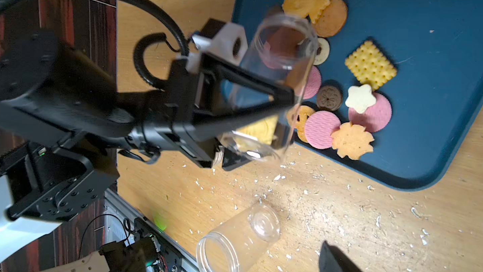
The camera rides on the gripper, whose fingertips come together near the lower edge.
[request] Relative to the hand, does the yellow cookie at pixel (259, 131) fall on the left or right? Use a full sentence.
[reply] To center on the yellow cookie at pixel (259, 131), the arm must translate right.
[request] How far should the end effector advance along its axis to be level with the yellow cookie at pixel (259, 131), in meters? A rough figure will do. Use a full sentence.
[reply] The along-axis distance from the fingertips to the yellow cookie at pixel (259, 131) works out to 0.10 meters.
